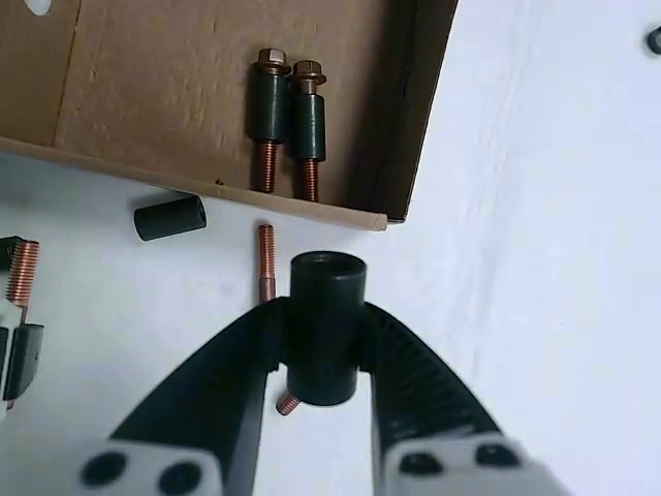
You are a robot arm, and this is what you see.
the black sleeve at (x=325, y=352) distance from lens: 12.7 centimeters
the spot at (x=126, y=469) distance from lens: 7.3 centimeters
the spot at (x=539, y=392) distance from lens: 26.9 centimeters
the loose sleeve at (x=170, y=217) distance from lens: 24.3 centimeters
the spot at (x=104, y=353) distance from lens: 25.7 centimeters
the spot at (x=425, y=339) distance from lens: 26.6 centimeters
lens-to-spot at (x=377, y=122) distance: 25.9 centimeters
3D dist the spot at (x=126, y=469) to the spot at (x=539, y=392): 25.1 centimeters
